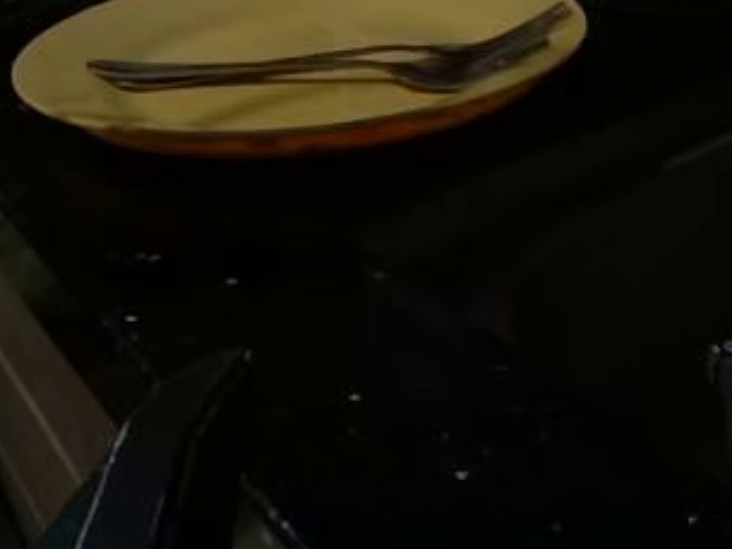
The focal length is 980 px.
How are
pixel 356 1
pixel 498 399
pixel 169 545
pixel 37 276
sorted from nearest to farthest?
pixel 169 545, pixel 498 399, pixel 37 276, pixel 356 1

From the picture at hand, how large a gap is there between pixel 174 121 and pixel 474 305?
118mm

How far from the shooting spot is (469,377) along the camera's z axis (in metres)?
0.214

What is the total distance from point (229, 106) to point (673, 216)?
0.179 meters

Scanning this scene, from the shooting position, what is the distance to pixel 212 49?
411 mm

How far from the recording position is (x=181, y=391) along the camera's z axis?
96mm

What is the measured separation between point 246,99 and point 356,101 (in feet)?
0.134

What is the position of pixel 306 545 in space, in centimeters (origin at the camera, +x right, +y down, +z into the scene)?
(-1.0, 4.8, 17.5)

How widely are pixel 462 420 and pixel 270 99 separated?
181 millimetres

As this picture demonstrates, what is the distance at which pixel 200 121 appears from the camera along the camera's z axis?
0.325 metres

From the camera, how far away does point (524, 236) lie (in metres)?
0.325

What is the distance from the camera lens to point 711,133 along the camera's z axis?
0.388m

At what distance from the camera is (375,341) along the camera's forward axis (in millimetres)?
229

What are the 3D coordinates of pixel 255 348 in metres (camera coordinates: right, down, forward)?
(-0.026, 0.017, 0.231)

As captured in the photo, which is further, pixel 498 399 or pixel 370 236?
pixel 370 236

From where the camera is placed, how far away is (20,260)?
294 mm

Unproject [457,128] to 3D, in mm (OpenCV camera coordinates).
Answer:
(33, -53, 340)

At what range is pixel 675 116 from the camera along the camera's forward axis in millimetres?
378

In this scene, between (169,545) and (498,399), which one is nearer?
(169,545)

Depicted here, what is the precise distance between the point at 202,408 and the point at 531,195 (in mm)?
251

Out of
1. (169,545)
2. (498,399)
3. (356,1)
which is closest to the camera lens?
(169,545)

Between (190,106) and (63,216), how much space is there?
67mm

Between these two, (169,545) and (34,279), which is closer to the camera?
(169,545)
